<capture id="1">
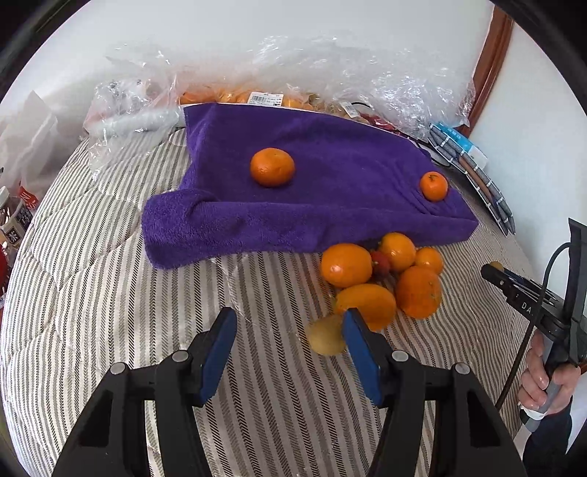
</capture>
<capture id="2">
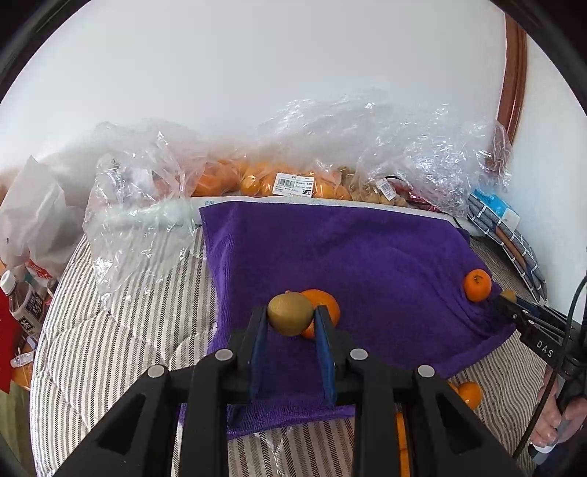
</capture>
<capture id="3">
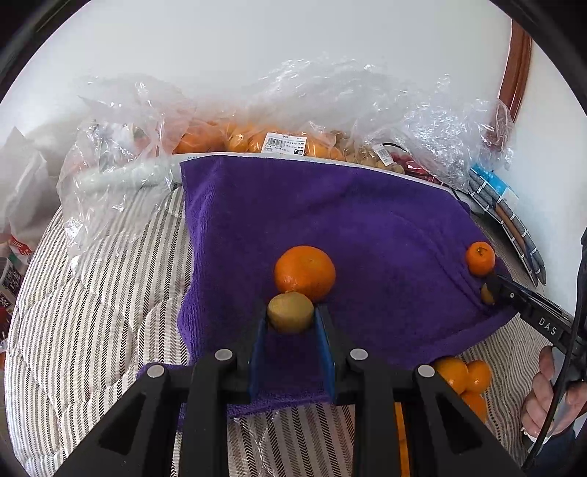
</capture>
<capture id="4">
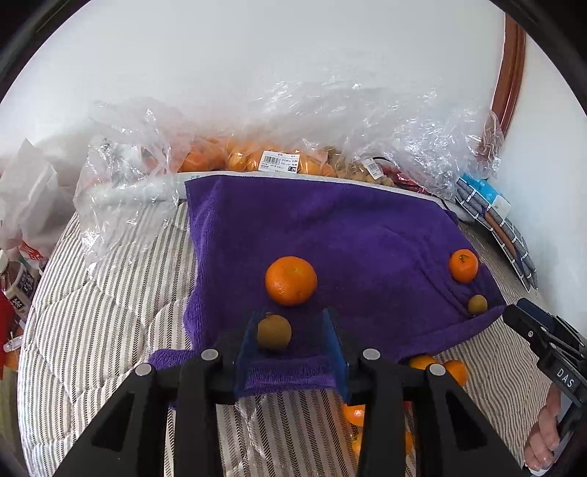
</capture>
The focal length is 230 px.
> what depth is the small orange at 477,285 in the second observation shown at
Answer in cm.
Close to 20.4 centimetres.
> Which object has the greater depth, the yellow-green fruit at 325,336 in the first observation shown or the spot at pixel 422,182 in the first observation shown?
Looks like the spot at pixel 422,182 in the first observation shown.
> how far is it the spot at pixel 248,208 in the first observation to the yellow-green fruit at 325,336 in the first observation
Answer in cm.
The distance is about 8.9 centimetres.
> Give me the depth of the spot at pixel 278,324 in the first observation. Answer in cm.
13.7 centimetres, roughly.
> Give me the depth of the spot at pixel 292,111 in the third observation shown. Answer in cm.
Roughly 29.3 centimetres.
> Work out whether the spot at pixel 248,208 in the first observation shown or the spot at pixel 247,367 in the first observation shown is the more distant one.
It's the spot at pixel 248,208 in the first observation shown.
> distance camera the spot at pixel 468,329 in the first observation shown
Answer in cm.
The depth is 15.9 centimetres.
